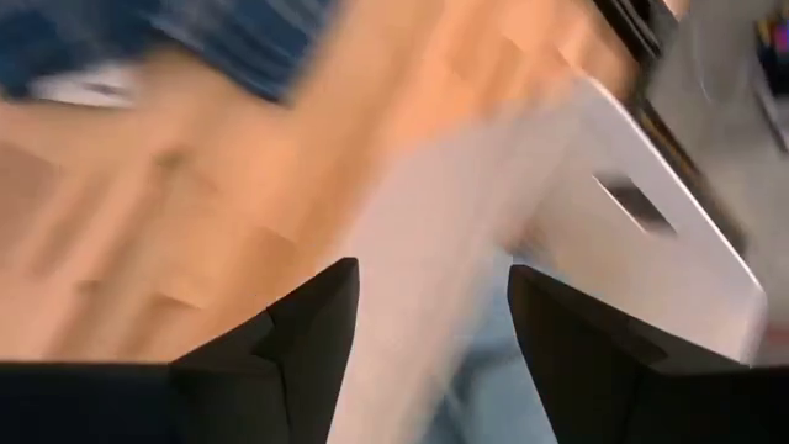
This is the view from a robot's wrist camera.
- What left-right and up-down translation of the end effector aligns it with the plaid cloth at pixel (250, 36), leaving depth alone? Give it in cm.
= left by 12.9, up by 8.6
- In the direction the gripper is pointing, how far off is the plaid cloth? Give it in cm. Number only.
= 26.5
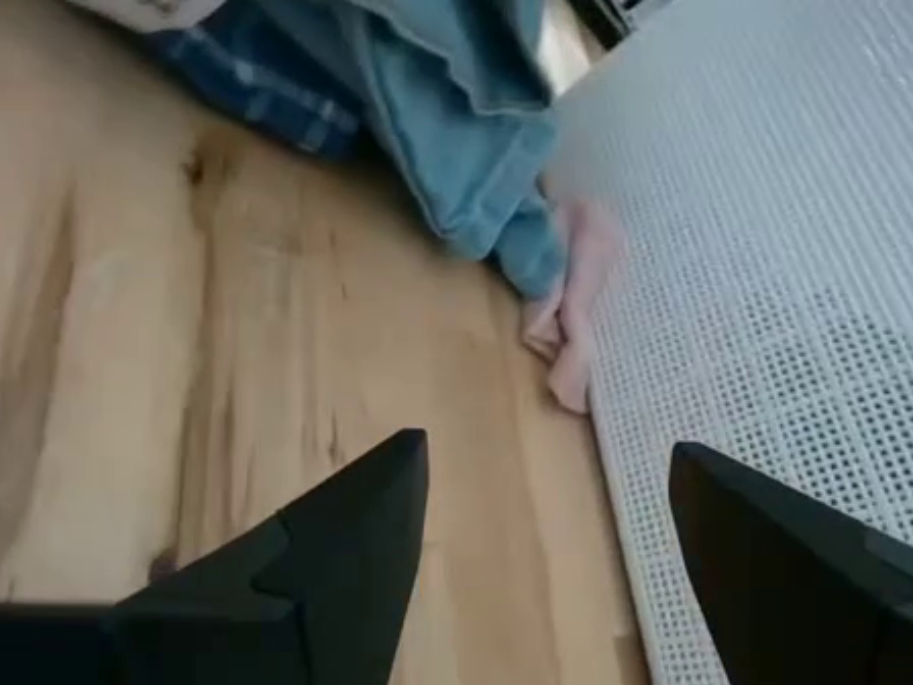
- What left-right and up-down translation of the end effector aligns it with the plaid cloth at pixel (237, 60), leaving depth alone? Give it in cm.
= left by 8.0, up by 7.2
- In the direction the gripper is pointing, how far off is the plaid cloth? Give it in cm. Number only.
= 10.5
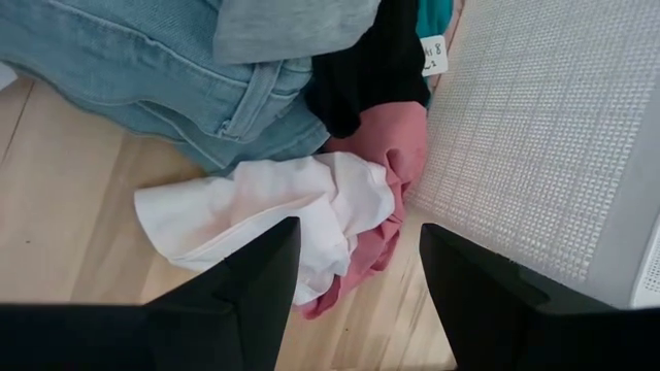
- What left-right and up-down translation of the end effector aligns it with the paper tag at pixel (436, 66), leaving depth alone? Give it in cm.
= right by 9.3, up by 5.2
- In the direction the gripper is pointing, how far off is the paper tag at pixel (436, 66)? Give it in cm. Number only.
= 24.8
